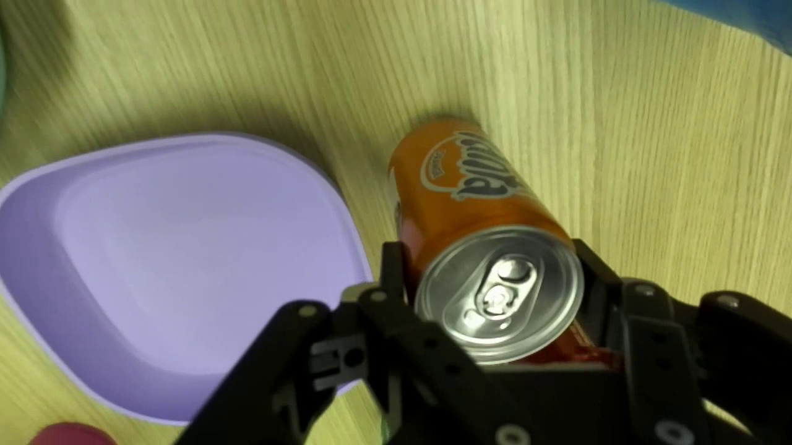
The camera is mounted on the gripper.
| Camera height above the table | 22.4 cm |
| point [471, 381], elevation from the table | 17.0 cm |
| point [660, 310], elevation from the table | 14.2 cm |
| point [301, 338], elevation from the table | 14.7 cm |
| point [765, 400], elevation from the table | 15.9 cm |
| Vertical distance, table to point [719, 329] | 14.4 cm |
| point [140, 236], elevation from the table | 0.0 cm |
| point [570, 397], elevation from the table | 16.9 cm |
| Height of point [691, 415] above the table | 18.1 cm |
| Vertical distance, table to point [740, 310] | 14.5 cm |
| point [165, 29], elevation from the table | 0.0 cm |
